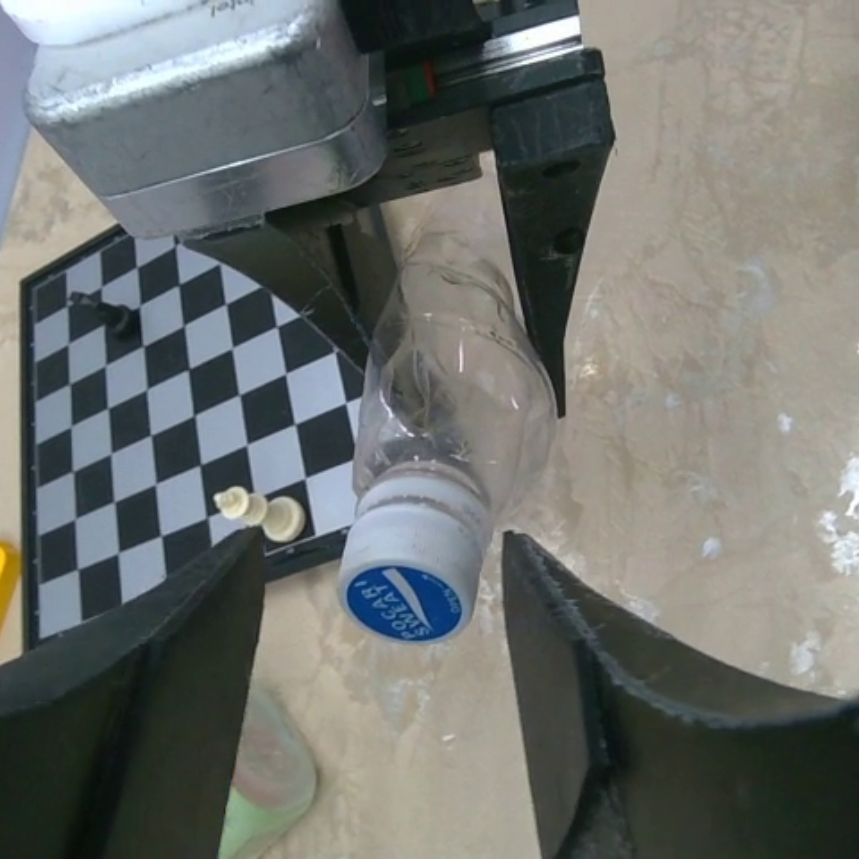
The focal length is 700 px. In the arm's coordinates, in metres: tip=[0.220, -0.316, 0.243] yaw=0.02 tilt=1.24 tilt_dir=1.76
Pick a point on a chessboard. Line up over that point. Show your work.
Chessboard: at (222, 394)
Going straight down, the gripper lands at: (380, 550)
Error right in the image ≈ -0.218 m
Error up in the image ≈ 0.153 m
Image right, in the arm's axes = (cos(yaw), sin(yaw)) = (cos(0.02), sin(0.02)) = (1.000, 0.020)
Image up, in the arm's axes = (-sin(yaw), cos(yaw)) = (-0.020, 1.000)
Move = error right × image right + error up × image up = -0.218 × (1.000, 0.020) + 0.153 × (-0.020, 1.000) = (-0.221, 0.149) m
Target = tip + move = (0.220, -0.316) + (-0.221, 0.149) = (-0.001, -0.167) m
Distance to move = √((-0.221)² + 0.149²) = 0.267 m
Lined up before moving (within 0.02 m)? 0.267 ≥ 0.02, so no
